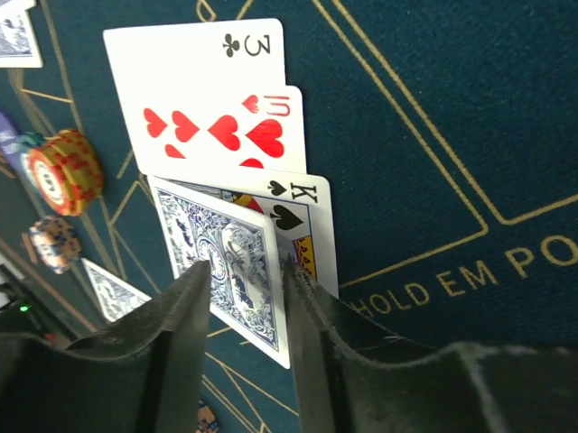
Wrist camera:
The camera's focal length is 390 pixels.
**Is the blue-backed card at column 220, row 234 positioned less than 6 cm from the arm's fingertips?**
Yes

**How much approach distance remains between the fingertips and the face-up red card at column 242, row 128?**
About 3.3 cm along the axis.

